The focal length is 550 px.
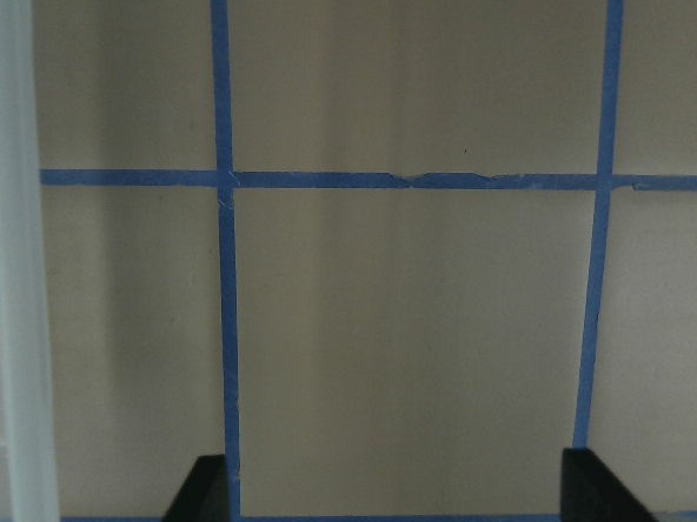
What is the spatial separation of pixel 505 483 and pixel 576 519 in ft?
0.89

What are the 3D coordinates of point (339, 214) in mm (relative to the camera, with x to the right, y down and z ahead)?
(-6, -30, 349)

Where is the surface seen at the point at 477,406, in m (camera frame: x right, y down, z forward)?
(0.088, 0.099, 0.373)

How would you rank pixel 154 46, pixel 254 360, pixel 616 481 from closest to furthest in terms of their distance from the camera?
pixel 616 481 < pixel 154 46 < pixel 254 360

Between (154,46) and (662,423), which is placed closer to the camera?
(154,46)

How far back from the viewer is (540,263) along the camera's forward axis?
0.36 m

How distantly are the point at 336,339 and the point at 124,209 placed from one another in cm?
15.8

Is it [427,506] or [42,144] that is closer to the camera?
[42,144]

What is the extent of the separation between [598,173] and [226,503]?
30.3 centimetres

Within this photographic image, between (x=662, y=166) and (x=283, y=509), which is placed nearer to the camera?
(x=662, y=166)

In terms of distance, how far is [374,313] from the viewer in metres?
0.36

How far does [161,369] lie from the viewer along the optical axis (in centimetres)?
36.5

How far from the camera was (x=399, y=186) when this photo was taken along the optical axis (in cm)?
34.6

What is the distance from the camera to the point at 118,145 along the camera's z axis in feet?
1.11

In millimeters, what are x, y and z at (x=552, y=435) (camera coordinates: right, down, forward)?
(142, 121, 377)

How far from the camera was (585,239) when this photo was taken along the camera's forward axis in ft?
1.16

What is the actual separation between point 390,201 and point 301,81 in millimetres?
91

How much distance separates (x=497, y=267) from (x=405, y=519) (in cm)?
19.1

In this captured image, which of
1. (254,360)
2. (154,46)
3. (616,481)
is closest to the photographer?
(616,481)

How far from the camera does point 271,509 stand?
0.38 m

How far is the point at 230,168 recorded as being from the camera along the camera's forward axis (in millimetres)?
343

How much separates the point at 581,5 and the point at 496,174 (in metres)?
0.11

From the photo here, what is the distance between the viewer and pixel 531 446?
0.38 meters
